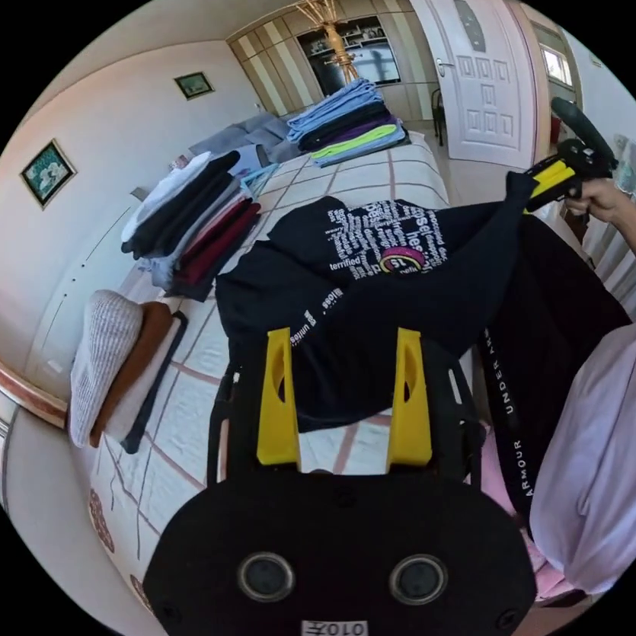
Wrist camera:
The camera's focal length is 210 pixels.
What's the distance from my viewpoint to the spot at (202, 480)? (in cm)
32.3 centimetres

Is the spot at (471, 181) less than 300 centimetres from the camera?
yep

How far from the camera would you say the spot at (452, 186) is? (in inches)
65.4 inches

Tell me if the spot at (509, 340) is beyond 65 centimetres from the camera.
nope

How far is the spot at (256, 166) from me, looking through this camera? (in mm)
2039 millimetres

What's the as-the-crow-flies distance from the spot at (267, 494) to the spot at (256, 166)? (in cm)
274.5 centimetres

